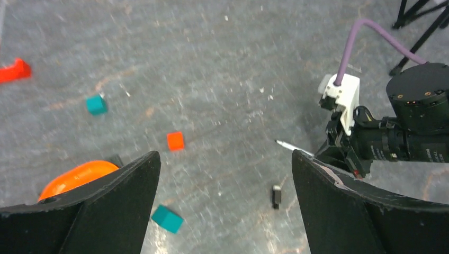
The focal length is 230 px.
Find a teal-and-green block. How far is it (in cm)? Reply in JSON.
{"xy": [164, 217], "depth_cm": 35.5}
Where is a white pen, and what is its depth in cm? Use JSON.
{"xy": [284, 144], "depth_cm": 44.4}
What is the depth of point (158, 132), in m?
0.422
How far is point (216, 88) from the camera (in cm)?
46.8
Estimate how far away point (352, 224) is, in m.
0.075
